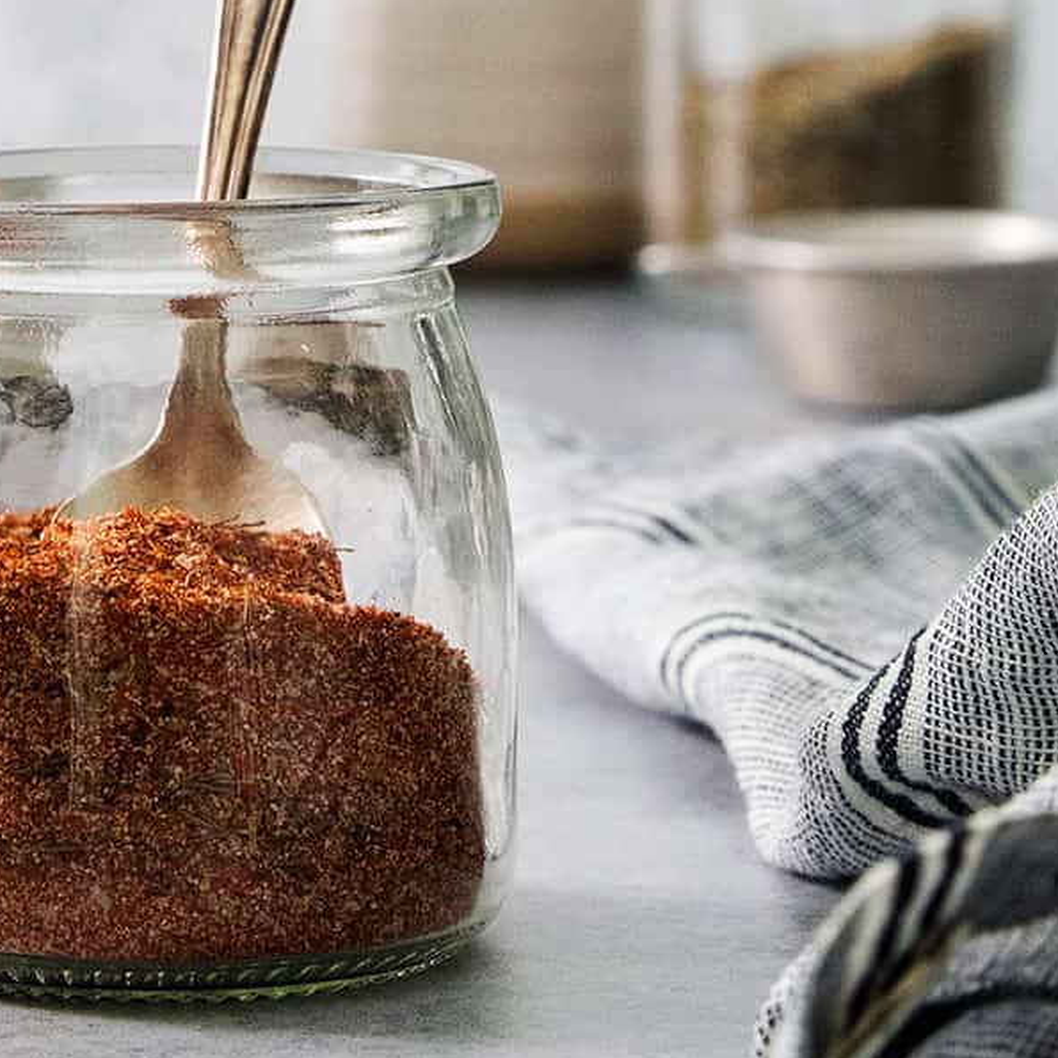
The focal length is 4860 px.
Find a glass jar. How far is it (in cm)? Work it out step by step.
Location: (144, 628)
Endpoints: (152, 150), (175, 985)
Size in the image = sqrt((175 - 152)^2 + (985 - 150)^2) = 835 px
True size: about 7.8 cm
Distance = focal length * true size / size in the image = 4860 * 7.8 / 835 = 45.4 cm
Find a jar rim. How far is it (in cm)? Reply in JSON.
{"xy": [159, 221], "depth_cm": 45.0}
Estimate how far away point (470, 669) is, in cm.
46.4
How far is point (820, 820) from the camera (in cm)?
48.3
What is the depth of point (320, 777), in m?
0.447
